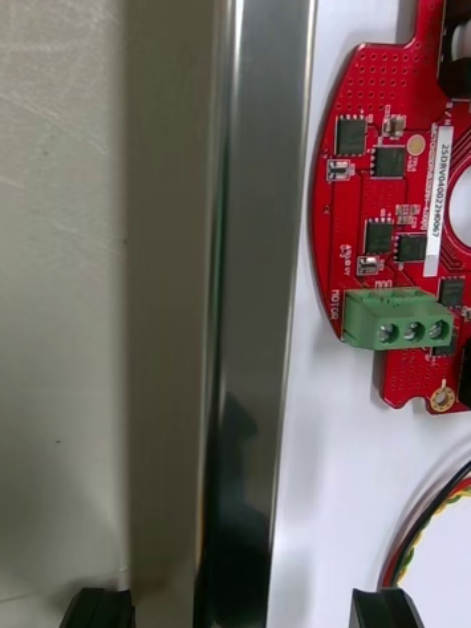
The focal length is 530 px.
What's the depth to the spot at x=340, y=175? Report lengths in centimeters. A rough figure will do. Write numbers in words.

Ten centimetres

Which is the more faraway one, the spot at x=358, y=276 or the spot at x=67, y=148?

The spot at x=358, y=276

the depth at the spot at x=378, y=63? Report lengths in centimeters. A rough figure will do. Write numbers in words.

Ten centimetres

